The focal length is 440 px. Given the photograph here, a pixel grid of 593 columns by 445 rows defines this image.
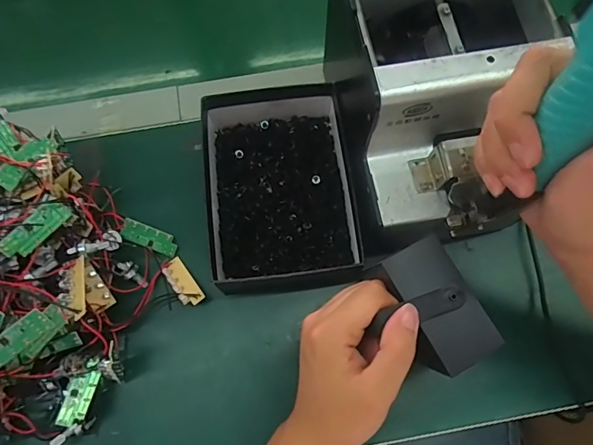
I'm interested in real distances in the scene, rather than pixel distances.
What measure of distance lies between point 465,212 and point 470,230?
0.02m

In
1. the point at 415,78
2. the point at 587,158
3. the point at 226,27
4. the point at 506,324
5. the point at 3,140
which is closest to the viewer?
the point at 587,158

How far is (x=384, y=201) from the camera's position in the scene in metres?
0.30

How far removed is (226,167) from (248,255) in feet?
0.28

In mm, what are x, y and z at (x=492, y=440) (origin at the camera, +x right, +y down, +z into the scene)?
(220, 246, 491)

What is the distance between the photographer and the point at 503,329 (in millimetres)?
359

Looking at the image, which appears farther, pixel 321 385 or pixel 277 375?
pixel 277 375

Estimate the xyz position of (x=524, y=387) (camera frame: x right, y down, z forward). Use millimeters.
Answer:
(180, 130, 344)

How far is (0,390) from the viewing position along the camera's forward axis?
0.32 m

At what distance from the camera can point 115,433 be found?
1.072 ft

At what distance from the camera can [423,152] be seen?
1.011 feet

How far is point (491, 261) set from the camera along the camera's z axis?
0.37 meters

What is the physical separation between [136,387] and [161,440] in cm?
4.4

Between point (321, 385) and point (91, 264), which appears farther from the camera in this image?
point (91, 264)

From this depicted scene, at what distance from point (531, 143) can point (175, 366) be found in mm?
294

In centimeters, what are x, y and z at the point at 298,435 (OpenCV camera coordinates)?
(0.2, 13.4, 27.4)

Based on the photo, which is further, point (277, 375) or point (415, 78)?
point (277, 375)

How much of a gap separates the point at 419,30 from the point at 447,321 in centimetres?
21.1

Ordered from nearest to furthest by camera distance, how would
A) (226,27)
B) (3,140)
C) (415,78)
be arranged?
(415,78), (3,140), (226,27)

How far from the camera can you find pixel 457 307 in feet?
0.87

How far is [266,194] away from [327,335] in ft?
0.51

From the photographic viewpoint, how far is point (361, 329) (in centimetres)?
25.8

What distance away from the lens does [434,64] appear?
0.25m
